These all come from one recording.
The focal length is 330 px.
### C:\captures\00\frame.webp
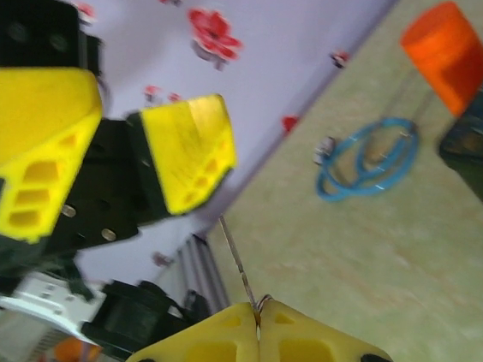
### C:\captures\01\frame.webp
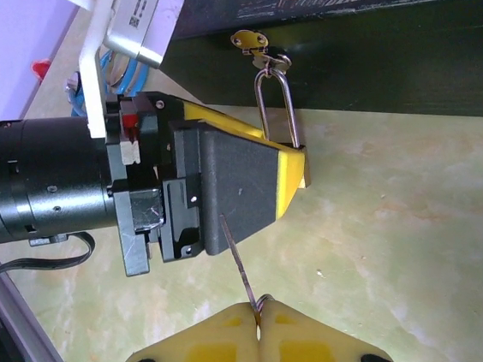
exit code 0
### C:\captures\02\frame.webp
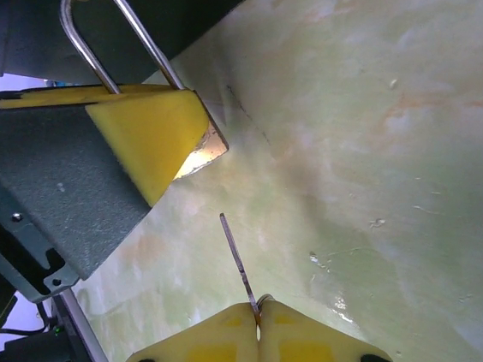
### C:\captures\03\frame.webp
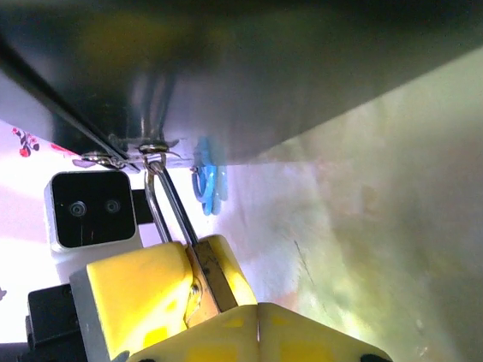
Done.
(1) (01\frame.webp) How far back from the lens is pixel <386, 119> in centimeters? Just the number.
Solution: 19.7
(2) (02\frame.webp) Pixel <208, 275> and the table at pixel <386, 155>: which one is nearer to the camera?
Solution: table at pixel <386, 155>
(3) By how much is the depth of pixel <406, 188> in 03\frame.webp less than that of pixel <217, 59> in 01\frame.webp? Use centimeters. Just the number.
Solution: 13.6
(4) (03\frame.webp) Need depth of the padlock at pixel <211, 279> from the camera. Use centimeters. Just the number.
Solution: 10.7
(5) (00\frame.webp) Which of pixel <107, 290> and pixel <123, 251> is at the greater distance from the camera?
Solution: pixel <123, 251>
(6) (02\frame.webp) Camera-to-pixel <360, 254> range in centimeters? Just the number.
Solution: 9.2
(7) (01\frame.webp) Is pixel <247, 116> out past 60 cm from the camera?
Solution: no
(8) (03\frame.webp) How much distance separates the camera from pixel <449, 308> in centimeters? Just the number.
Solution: 6.2
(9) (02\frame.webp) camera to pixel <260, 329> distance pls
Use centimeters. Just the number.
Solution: 7.4
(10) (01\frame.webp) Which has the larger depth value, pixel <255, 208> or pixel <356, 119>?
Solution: pixel <356, 119>
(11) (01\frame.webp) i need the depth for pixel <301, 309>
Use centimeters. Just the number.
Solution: 18.8
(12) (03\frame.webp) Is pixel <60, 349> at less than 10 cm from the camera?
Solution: no
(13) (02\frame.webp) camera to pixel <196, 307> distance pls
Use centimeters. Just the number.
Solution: 16.6
